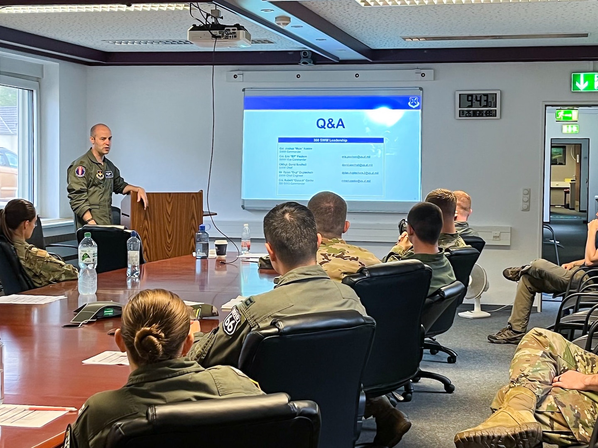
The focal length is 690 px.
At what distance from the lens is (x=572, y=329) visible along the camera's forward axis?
13.8 ft

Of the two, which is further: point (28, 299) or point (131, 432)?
point (28, 299)

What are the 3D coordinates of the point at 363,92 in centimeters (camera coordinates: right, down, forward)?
(69, -139, 729)

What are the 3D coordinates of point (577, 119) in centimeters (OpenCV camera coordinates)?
(510, -192, 1256)

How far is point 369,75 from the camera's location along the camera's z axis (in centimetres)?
727

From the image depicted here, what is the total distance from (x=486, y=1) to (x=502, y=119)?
257cm

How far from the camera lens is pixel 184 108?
7.66 metres

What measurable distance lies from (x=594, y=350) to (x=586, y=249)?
234 cm

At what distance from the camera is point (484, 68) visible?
7.06 metres

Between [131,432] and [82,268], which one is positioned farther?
[82,268]

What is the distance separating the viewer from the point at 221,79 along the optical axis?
24.8ft

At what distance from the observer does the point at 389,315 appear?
300 centimetres

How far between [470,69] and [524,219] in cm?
164

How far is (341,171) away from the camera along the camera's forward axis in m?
7.33

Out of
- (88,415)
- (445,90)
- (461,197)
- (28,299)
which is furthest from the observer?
(445,90)

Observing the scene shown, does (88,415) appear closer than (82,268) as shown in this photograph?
Yes

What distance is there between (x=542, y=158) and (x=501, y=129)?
50cm

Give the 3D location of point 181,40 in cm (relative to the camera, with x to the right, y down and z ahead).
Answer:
(-115, -179, 673)

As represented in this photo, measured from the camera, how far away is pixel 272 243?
2314 mm

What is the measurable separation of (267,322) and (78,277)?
2000 millimetres

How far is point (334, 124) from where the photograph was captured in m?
7.34

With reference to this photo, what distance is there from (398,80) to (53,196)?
3892 millimetres

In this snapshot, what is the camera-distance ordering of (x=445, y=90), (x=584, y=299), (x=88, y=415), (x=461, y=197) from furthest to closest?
(x=445, y=90)
(x=461, y=197)
(x=584, y=299)
(x=88, y=415)
